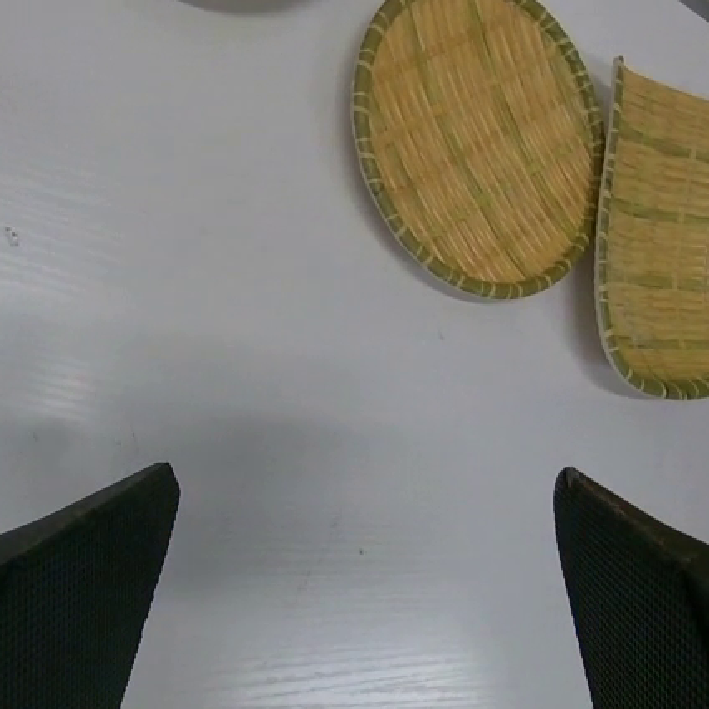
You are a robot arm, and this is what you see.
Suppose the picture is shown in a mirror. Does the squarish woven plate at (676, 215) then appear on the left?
Yes

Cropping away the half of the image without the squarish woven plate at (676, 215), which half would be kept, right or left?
Right

